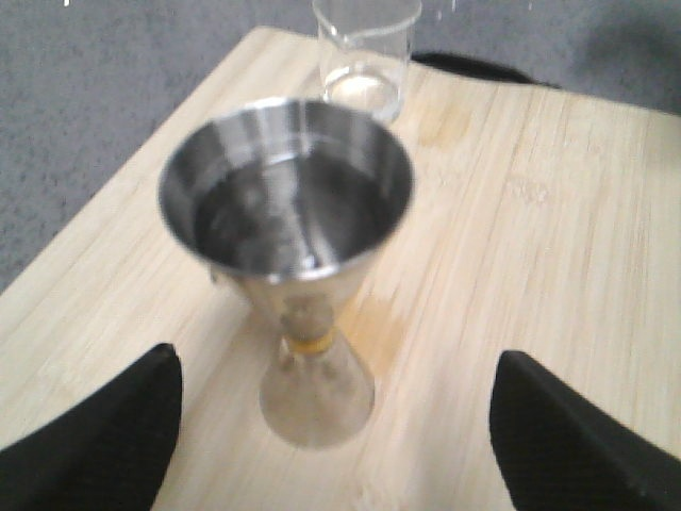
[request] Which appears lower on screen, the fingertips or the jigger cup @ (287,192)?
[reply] the fingertips
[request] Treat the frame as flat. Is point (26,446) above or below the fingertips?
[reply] below
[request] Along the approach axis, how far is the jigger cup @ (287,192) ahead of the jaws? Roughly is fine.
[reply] roughly 3 centimeters
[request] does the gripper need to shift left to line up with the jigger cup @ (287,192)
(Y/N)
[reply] Y
